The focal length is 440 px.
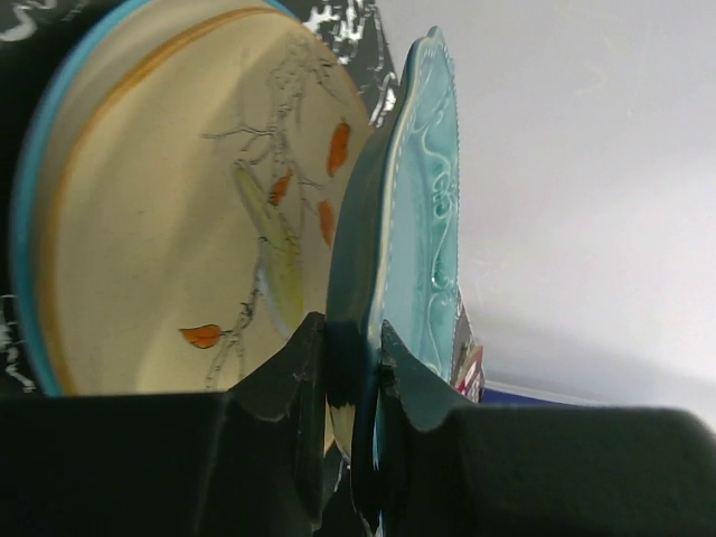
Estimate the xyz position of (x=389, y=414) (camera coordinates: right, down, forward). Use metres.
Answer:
(0.006, 0.030, 0.091)

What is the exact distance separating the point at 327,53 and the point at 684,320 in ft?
1.802

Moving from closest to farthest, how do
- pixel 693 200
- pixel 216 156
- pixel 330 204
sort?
1. pixel 216 156
2. pixel 330 204
3. pixel 693 200

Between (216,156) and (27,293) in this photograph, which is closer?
(27,293)

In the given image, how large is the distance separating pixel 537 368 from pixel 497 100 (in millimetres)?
602

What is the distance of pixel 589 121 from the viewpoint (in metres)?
0.338

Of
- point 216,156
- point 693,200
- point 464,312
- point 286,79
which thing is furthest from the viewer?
point 464,312

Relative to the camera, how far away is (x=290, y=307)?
0.215 metres

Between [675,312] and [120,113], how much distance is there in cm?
60.8

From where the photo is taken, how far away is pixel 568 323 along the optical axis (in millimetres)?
624

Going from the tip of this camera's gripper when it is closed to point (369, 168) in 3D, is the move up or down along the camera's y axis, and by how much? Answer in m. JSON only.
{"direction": "up", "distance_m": 0.050}

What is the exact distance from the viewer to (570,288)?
1.788ft

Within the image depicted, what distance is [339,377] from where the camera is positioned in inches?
4.92

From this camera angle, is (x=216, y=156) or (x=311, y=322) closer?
(x=311, y=322)

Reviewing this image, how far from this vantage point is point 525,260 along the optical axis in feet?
1.725

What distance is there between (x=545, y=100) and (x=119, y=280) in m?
0.327

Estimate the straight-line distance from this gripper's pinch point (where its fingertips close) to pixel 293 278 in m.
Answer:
0.076

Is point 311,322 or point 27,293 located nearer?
point 27,293

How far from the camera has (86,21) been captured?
13.5cm

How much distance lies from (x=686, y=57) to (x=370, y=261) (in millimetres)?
293

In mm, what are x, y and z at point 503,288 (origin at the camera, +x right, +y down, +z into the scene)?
(197, 21, 596)

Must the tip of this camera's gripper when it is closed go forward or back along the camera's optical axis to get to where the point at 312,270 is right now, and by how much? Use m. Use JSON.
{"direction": "forward", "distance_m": 0.081}

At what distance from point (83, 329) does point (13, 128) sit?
0.060 metres

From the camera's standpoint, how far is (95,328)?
121 millimetres

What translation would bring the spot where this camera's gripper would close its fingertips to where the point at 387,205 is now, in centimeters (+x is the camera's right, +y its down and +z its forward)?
(1.0, -3.8, -2.7)

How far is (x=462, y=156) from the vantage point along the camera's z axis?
1.351ft

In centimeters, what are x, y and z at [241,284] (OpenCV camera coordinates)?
(-5.0, 0.5, 18.2)
